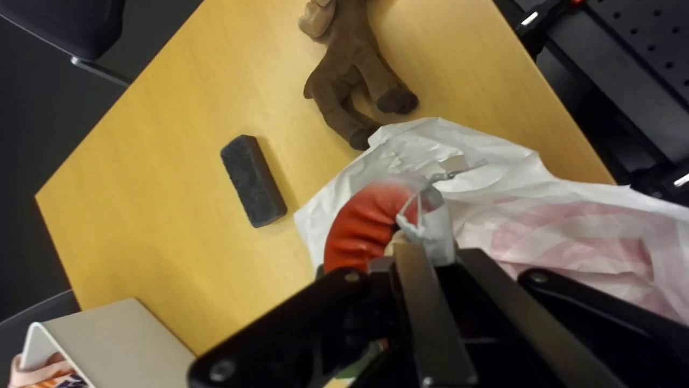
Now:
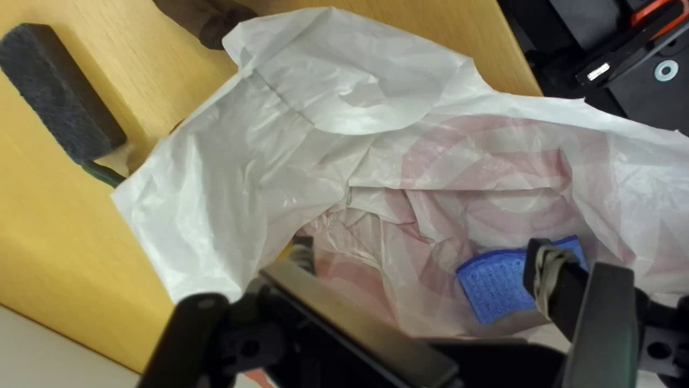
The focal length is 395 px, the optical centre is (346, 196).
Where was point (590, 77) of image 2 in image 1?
[676, 184]
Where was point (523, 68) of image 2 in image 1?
[603, 172]
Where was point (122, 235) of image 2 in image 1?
[267, 286]
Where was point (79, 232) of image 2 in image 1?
[238, 281]
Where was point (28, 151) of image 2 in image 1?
[221, 217]
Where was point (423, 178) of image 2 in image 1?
[510, 251]
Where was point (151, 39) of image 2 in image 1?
[316, 145]
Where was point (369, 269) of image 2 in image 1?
hidden
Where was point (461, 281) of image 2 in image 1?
hidden
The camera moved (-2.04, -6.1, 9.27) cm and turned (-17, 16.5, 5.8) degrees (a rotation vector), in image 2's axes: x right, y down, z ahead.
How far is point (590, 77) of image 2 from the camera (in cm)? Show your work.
Same point in image 1: (676, 184)
Lens distortion: small
Without the rotation = (676, 184) rotated by (17, -16.5, -5.8) degrees = (522, 49)
Parallax in x = 522 - 590 = -68 px
Pixels from centre = 522 - 346 = 176 px
Depth = (focal length * move right - pixels from centre * move ahead) / parallax = (395 * (-2.04) - 176 * 9.27) / (-68) = (-805.8 - 1631.52) / (-68) = -2437.32 / (-68) = 35.8 cm
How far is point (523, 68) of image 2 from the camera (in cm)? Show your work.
Same point in image 1: (603, 172)
Lens distortion: small
Without the rotation = (603, 172) rotated by (17, -16.5, -5.8) degrees = (465, 40)
Parallax in x = 465 - 523 = -58 px
Pixels from centre = 465 - 346 = 119 px
Depth = (focal length * move right - pixels from centre * move ahead) / parallax = (395 * (-2.04) - 119 * 9.27) / (-58) = (-805.8 - 1103.13) / (-58) = -1908.93 / (-58) = 32.9 cm
